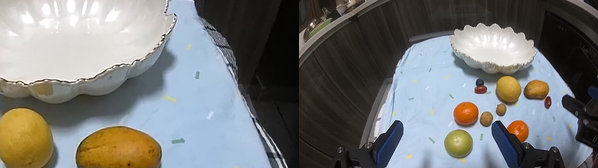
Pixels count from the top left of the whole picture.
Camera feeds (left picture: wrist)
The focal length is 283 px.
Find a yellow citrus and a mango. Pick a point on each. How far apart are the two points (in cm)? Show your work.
Yellow citrus: pixel (24, 140), depth ~ 22.5 cm
Mango: pixel (118, 152), depth ~ 23.6 cm
Difference across the image ~ 8.0 cm
Depth difference = 23.6 - 22.5 = 1.1 cm
Straight-line distance = sqrt(difference across the image**2 + depth difference**2) = sqrt(8.0**2 + 1.1**2) = 8.1 cm
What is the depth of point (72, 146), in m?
0.28
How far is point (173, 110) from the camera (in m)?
0.31
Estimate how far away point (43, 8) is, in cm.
43.0
